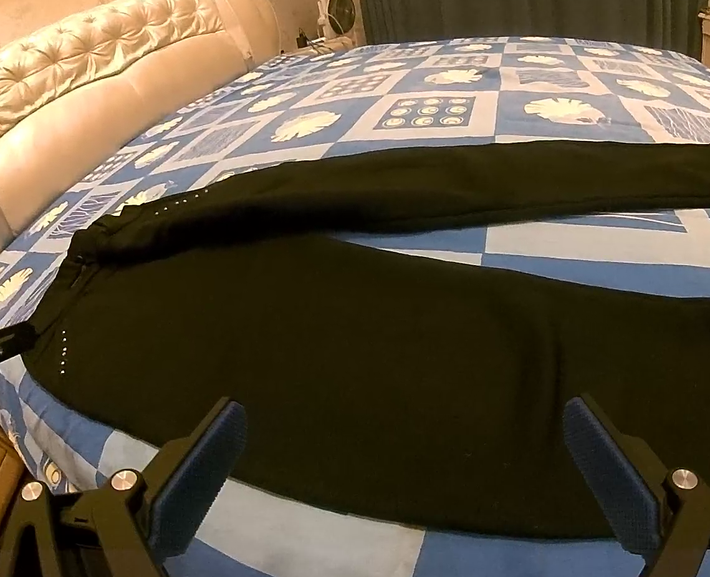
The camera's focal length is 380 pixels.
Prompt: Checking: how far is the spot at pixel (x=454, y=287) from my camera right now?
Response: 246 mm

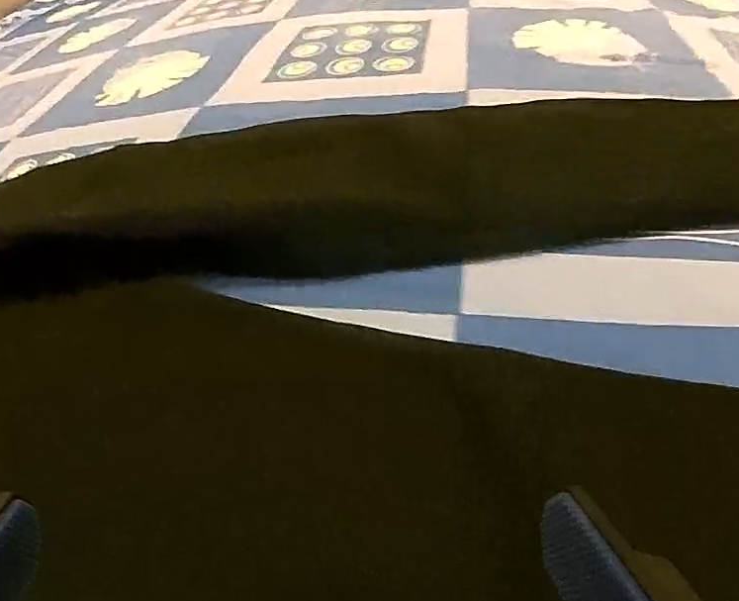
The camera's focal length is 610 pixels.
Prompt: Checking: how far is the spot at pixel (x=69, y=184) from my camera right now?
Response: 395 mm

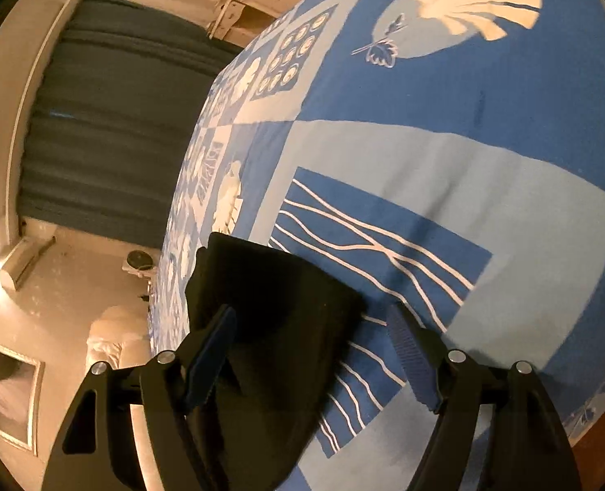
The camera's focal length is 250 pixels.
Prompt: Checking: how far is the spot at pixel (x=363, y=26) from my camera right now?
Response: 151 mm

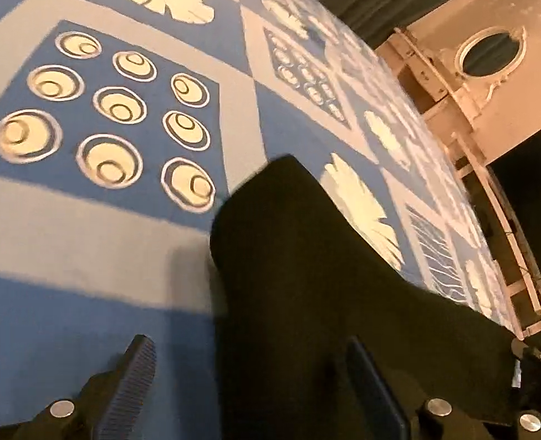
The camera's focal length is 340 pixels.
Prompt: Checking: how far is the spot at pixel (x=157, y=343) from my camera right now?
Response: 131 mm

